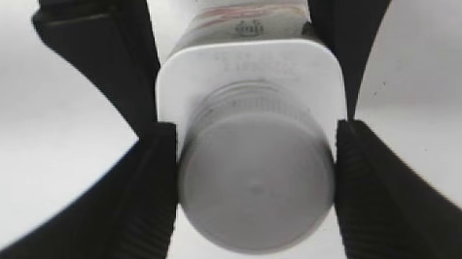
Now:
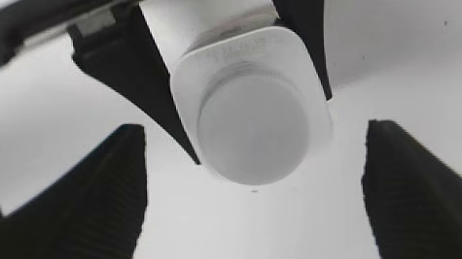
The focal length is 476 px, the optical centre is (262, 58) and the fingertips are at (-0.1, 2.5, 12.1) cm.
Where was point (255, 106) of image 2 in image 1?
[264, 155]
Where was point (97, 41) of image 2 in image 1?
[73, 4]
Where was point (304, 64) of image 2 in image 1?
[337, 105]
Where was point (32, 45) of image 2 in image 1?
out of view
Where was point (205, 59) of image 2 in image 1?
[211, 61]
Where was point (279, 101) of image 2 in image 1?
[298, 155]
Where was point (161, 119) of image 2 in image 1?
[130, 115]
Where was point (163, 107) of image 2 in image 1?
[138, 101]
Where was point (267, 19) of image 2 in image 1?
[297, 21]
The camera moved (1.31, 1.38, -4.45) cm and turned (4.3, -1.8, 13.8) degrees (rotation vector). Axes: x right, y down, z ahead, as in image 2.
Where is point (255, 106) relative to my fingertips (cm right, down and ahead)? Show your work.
Match in image 1: (264, 155)
Lens distortion: small
Without the rotation = (264, 155) rotated by (-4.3, 1.8, -13.8) degrees = (307, 187)
Shift in y = 187 - 106 = 81 px
Pixels from centre = 187 - 58 = 129 px
Depth = (focal length * move down - pixels from centre * move ahead) / shift = (476 * 1.38 - 129 * (-4.45)) / 81 = (656.88 - (-574.05)) / 81 = 1230.93 / 81 = 15.2 cm
Right of the camera = (x - centre x) * depth / focal length = (255 - 262) * 15.2 / 476 = -0.2 cm
Down from the camera = (y - centre y) * depth / focal length = (106 - 58) * 15.2 / 476 = 1.5 cm
From the fingertips = (right, down, depth) - fingertips = (-0.2, 1.5, 15.2) - (-0.1, 2.5, 12.1) = (-0.1, -1.0, 3.1) cm
Would the fingertips close on that exact spot? no
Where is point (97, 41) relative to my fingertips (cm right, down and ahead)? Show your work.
Match in image 1: (73, 4)
Lens distortion: small
Without the rotation = (73, 4) rotated by (-4.3, 1.8, -13.8) degrees = (87, 84)
Shift in y = 84 - 41 = 43 px
Pixels from centre = 84 - 58 = 26 px
Depth = (focal length * move down - pixels from centre * move ahead) / shift = (476 * 1.38 - 26 * (-4.45)) / 43 = (656.88 - (-115.7)) / 43 = 772.58 / 43 = 18.0 cm
Right of the camera = (x - centre x) * depth / focal length = (97 - 262) * 18.0 / 476 = -6.2 cm
Down from the camera = (y - centre y) * depth / focal length = (41 - 58) * 18.0 / 476 = -0.6 cm
From the fingertips = (right, down, depth) - fingertips = (-6.2, -0.6, 18.0) - (-0.1, 2.5, 12.1) = (-6.1, -3.1, 5.9) cm
Would the fingertips close on that exact spot? no
